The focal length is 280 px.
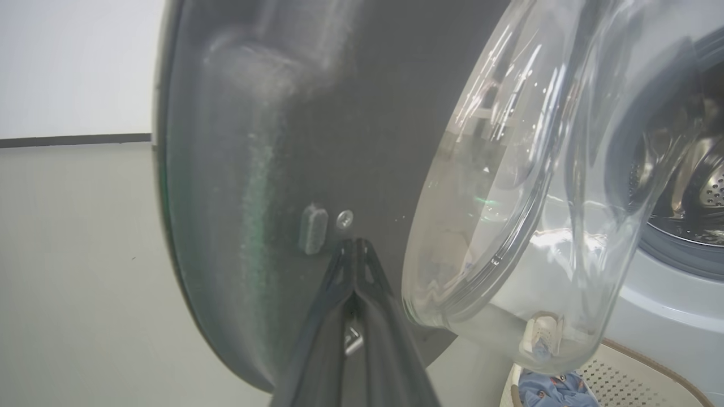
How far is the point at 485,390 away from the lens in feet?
1.584

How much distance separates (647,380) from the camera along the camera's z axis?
16.81 inches

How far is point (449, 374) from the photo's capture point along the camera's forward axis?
503 mm

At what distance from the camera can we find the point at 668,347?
42.1 cm
